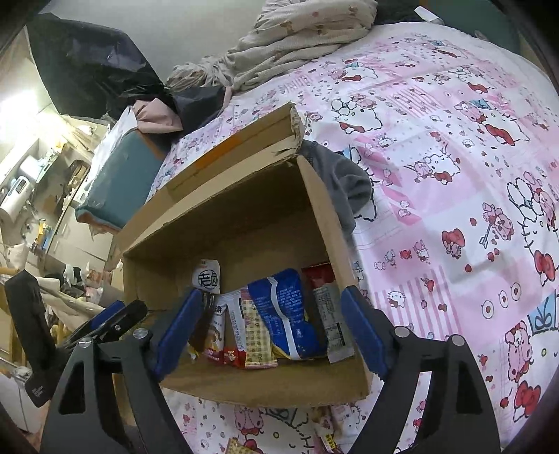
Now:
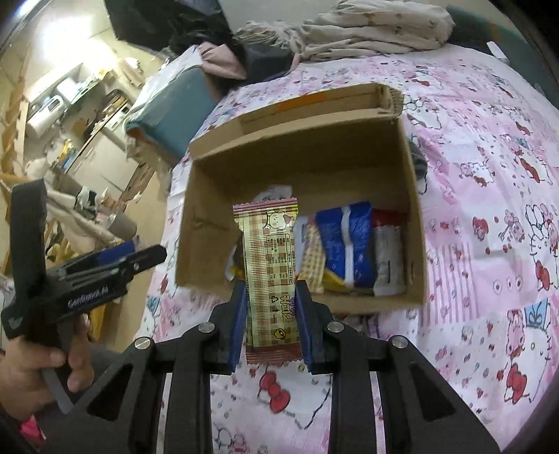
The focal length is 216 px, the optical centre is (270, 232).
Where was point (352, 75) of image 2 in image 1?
[279, 95]
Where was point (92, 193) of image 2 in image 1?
[76, 269]
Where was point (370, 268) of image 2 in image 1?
[314, 339]
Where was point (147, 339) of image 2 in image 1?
on the gripper
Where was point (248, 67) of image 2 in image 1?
[181, 117]
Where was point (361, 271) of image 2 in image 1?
[304, 346]
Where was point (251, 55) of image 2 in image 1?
[181, 103]
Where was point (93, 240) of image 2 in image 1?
[85, 317]
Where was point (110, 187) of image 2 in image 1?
[92, 259]
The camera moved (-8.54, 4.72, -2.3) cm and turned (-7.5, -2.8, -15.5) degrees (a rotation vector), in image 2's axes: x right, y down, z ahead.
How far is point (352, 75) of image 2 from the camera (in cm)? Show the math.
In image 1: (279, 95)
Lens distortion: too large to triangulate
Estimated depth ~ 48.4 cm
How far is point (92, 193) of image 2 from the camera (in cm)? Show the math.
In image 1: (76, 269)
Lens distortion: too large to triangulate
Estimated depth ~ 171.8 cm
